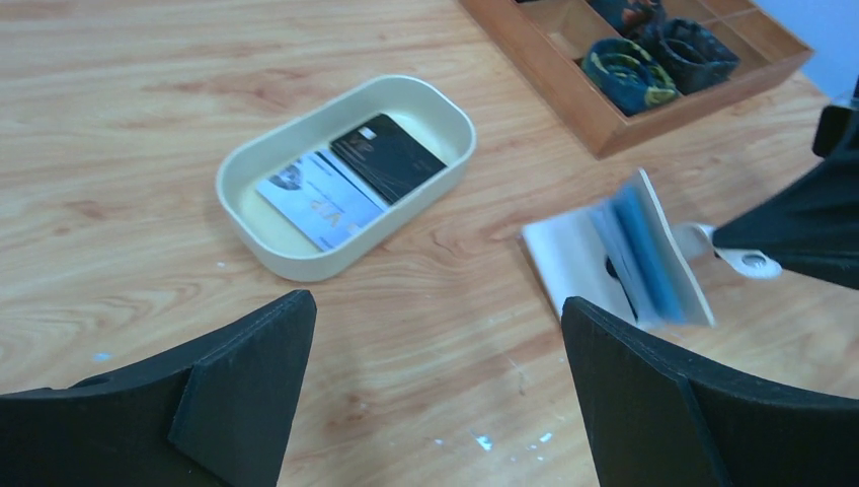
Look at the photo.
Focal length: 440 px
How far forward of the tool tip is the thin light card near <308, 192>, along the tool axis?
156 millimetres.
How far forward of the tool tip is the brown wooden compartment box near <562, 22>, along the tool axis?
421 millimetres.
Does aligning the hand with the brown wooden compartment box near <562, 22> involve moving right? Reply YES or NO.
YES.
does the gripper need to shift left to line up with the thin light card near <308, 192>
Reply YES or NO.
YES.
